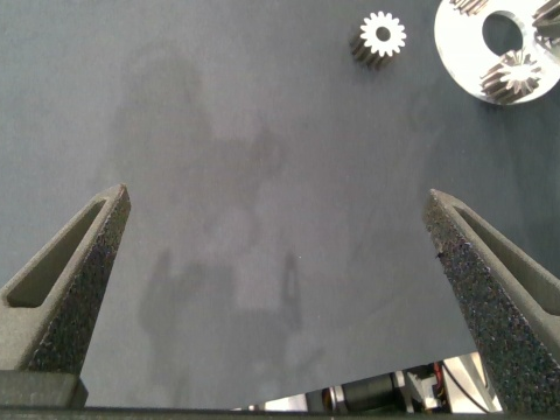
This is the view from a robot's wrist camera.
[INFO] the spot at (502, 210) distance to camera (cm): 38.2
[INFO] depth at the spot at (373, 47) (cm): 34.6
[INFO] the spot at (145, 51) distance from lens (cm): 32.7
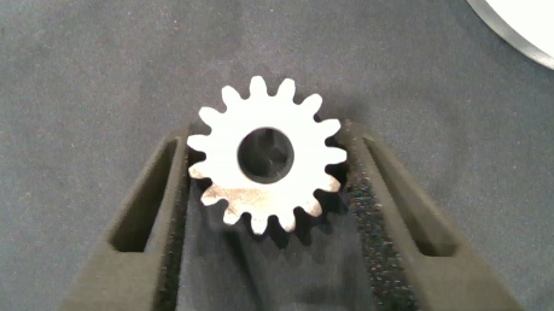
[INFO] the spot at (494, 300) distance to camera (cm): 7.4
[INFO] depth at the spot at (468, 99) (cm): 13.7
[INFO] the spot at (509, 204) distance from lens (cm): 14.1
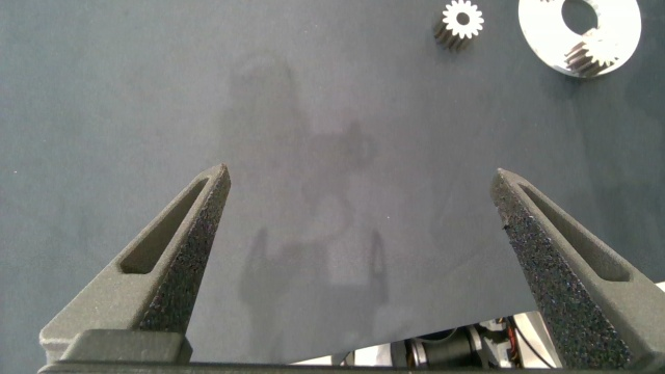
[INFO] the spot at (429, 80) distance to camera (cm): 35.0
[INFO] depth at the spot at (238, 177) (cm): 31.4
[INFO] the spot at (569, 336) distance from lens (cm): 8.2
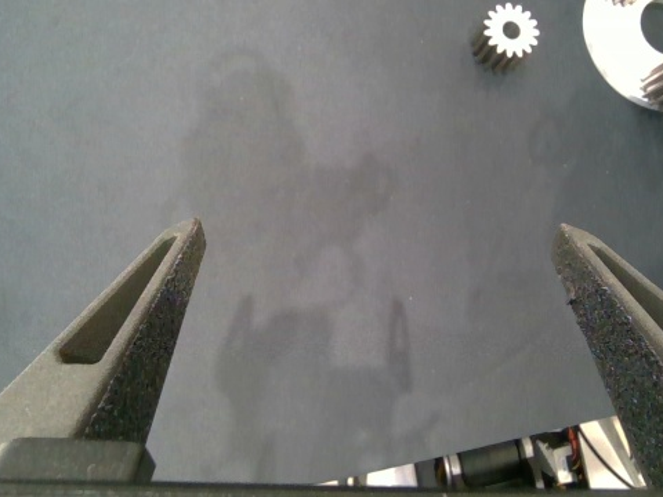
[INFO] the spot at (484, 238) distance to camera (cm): 33.5
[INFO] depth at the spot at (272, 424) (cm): 30.6
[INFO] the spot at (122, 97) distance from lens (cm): 32.0
